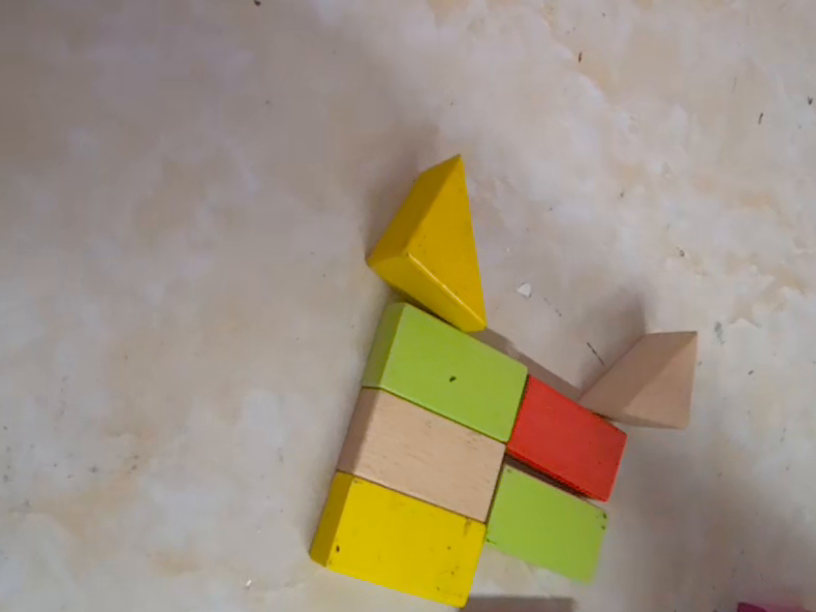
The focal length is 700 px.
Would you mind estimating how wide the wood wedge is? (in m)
0.038 m
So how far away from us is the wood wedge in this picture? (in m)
0.288 m
